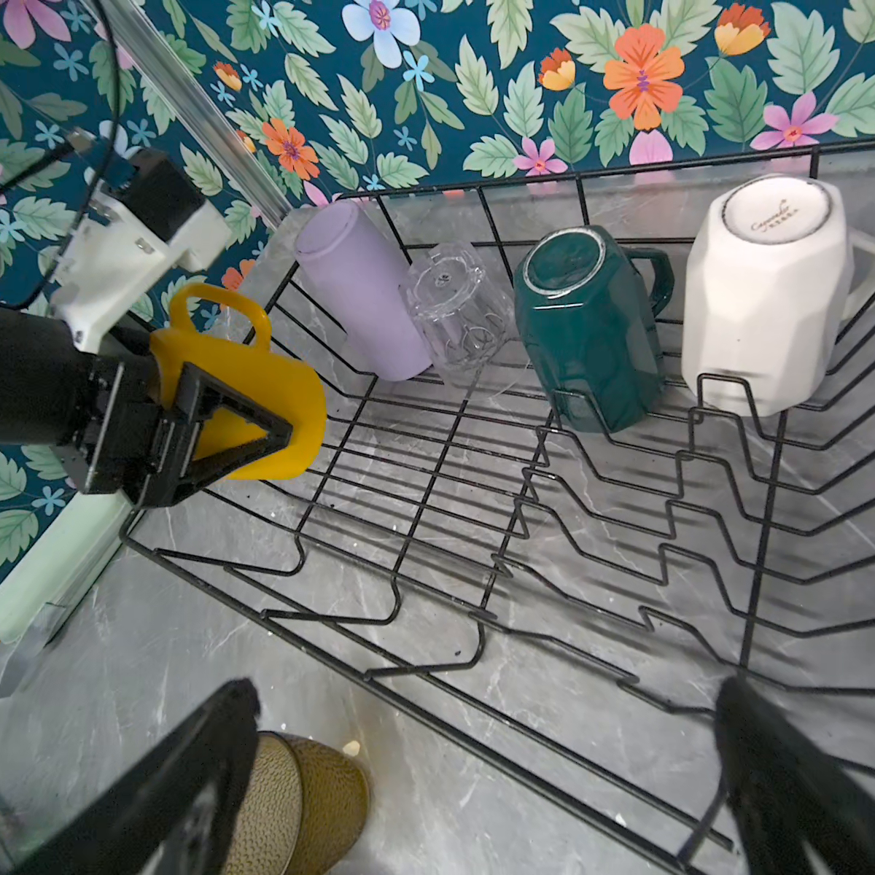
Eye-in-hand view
Operator: Starting above the lilac tumbler, does the gripper need to move right in the image to reach the teal mug @ <585, 305>?
Robot: yes
Operator: If you read the photo like a line of Hebrew text, does the dish rack @ <673, 581> come after or before the middle?
Robot: before
Operator: From the camera's view, is it untrue that the lilac tumbler is not to the right of the white faceted mug @ <770, 268>?
Robot: no
Operator: A lid slides in horizontally and hides the white faceted mug @ <770, 268> only after hiding the teal mug @ <585, 305>. From which side of the image does it enter: right or left?
Robot: left
